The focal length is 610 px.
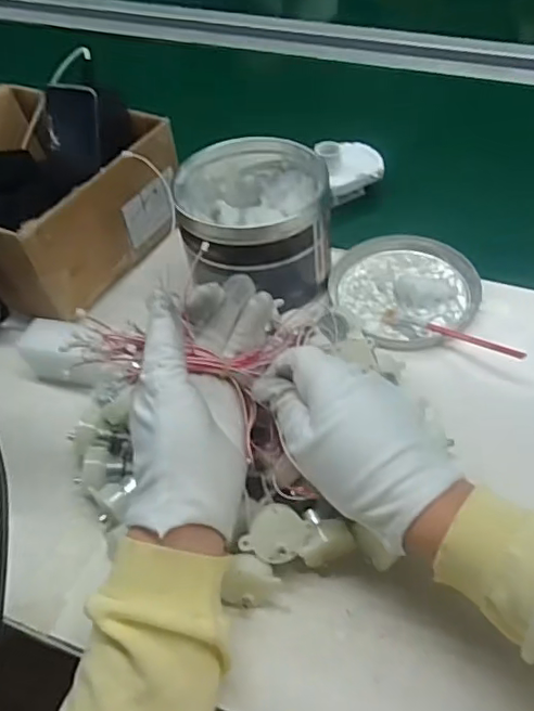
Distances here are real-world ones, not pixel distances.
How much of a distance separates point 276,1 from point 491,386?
1.33 m

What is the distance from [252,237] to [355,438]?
0.694 feet

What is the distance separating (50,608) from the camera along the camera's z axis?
391 millimetres

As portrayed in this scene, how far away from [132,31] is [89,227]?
0.58 meters

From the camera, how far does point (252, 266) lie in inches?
19.52

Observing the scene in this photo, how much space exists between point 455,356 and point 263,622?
24.9 centimetres

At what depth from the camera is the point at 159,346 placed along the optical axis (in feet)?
1.16

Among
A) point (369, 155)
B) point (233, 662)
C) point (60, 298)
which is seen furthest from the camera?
point (369, 155)

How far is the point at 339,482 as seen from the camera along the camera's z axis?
1.097 ft

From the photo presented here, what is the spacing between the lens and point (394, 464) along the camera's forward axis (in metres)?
0.33

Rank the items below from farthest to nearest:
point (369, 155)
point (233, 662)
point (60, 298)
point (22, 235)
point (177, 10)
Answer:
point (177, 10), point (369, 155), point (60, 298), point (22, 235), point (233, 662)

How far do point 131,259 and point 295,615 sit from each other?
1.155 ft

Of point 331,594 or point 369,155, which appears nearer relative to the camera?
point 331,594

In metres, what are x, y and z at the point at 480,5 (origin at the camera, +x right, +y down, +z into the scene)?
(0.409, -0.670, 1.110)

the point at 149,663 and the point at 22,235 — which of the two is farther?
the point at 22,235

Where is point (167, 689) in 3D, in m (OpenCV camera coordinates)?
(-0.047, 0.162, 0.305)

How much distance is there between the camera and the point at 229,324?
39.4 centimetres

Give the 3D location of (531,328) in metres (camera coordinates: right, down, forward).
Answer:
(0.215, -0.021, 0.475)

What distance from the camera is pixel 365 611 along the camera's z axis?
360mm

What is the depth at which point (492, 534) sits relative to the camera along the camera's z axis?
290mm

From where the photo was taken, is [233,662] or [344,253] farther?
[344,253]

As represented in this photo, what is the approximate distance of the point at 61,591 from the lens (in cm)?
39.9

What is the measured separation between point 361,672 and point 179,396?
18.4 cm
